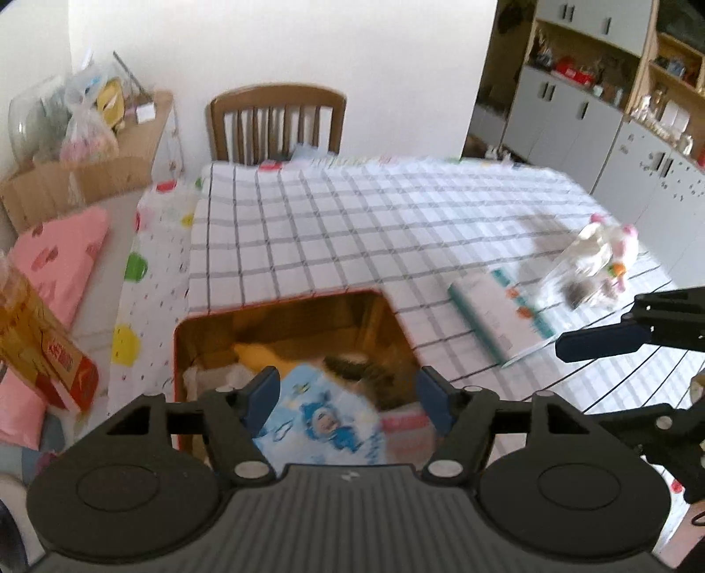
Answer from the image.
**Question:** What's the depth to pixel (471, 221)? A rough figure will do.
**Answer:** 0.50 metres

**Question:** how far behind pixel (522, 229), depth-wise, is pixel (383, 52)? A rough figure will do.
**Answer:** 0.50 metres

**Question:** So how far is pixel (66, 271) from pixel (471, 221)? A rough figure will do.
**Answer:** 0.60 metres

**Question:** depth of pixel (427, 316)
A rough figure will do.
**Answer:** 0.36 metres

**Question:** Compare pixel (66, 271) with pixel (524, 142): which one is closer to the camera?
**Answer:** pixel (66, 271)

